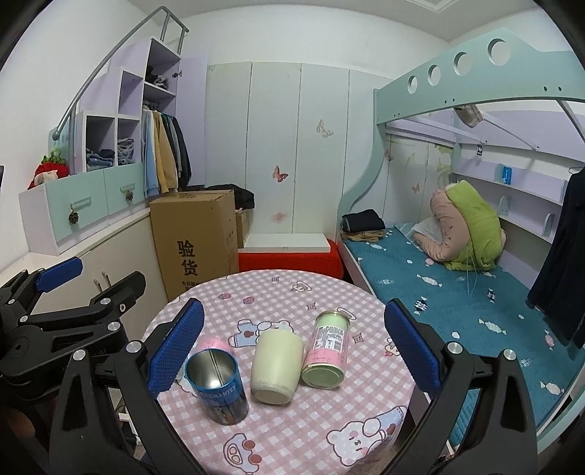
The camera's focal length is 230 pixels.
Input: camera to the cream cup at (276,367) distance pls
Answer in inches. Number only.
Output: 10.9
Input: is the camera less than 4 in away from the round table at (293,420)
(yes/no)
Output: No.
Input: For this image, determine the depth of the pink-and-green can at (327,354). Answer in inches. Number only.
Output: 11.8
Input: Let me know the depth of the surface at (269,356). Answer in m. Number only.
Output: 0.291
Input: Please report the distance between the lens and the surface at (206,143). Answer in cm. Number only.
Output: 161.6
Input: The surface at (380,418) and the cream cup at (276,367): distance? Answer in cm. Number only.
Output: 18.1
